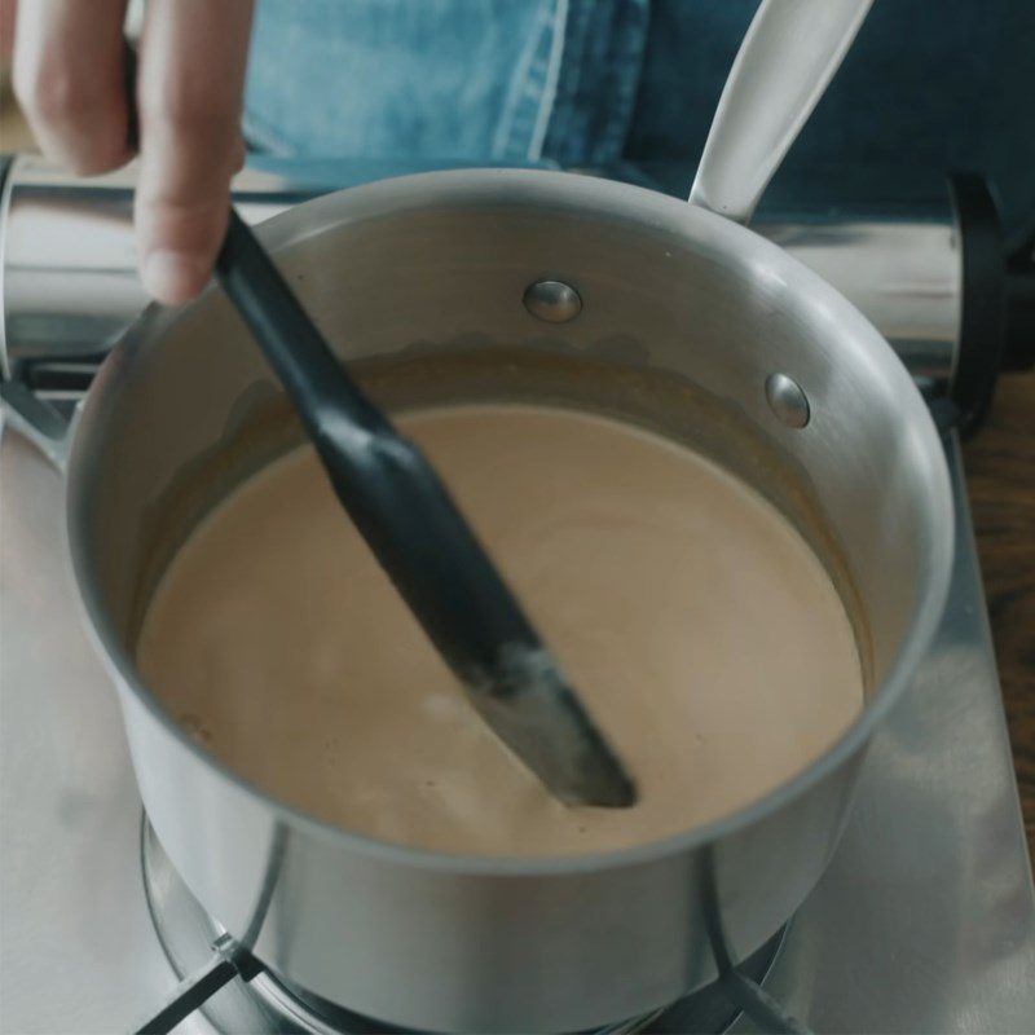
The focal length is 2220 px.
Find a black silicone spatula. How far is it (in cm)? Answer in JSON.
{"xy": [423, 541], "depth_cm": 46.5}
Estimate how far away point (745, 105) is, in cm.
49.7
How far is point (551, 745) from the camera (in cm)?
48.0
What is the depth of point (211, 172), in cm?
44.0
